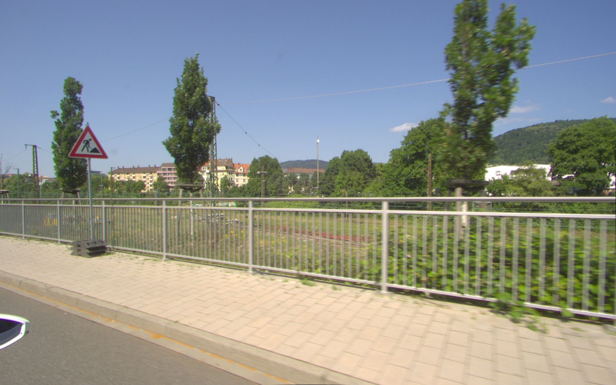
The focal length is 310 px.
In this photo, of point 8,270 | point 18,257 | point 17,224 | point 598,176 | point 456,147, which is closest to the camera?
point 456,147

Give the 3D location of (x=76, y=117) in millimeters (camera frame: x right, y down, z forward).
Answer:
(-9187, -3073, 12498)

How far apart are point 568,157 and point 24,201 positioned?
80.2 metres

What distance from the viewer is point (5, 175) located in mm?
16153

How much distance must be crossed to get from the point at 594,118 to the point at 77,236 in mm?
85322

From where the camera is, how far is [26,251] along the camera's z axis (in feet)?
26.3

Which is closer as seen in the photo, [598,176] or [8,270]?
[8,270]

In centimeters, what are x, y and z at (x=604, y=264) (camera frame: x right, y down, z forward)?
(343, 74, 364)

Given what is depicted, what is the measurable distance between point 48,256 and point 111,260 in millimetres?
1823

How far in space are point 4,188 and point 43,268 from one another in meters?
14.3

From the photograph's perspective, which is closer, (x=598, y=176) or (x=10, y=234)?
(x=10, y=234)

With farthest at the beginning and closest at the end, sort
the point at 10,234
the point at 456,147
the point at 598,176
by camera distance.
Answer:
the point at 598,176, the point at 10,234, the point at 456,147

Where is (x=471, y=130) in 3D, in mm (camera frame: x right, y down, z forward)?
(2635, -1051, 5098)

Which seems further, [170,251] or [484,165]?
[170,251]

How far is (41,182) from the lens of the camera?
54025 mm

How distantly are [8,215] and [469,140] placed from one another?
585 inches

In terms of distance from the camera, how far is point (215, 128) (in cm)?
892

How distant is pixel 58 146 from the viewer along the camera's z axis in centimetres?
1237

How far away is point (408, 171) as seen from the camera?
7780 centimetres

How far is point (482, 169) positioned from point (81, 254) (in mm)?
8760

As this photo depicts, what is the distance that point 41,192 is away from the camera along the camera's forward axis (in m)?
54.1

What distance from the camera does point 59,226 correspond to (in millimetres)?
9322

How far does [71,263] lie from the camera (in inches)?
259
